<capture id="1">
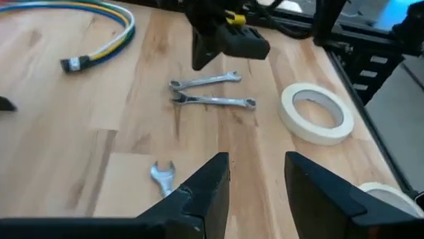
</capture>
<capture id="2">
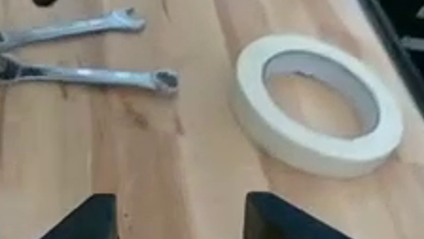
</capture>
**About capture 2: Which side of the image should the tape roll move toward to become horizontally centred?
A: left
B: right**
A

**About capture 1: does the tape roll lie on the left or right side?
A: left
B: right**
B

